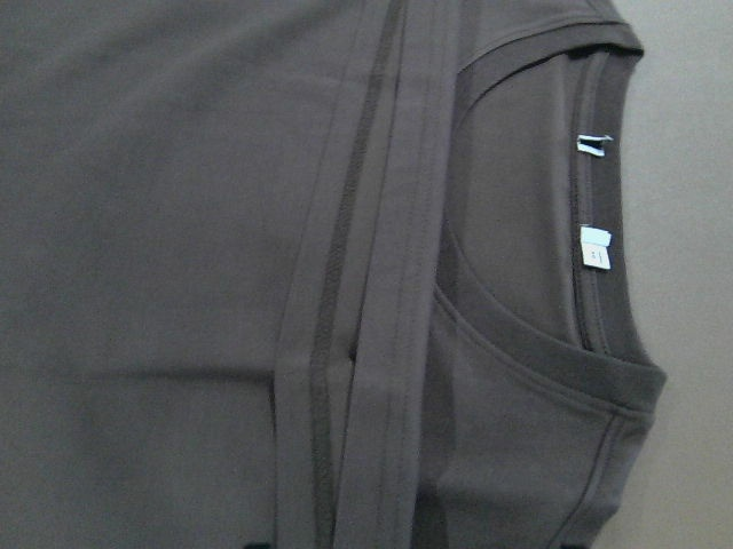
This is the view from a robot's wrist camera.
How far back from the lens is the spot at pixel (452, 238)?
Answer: ~238mm.
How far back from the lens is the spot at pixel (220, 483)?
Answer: ~200mm.
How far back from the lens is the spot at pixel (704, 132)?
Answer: ~264mm.
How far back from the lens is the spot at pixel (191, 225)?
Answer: ~237mm.
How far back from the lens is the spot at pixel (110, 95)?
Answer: ~260mm.
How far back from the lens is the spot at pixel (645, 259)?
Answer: ~238mm.
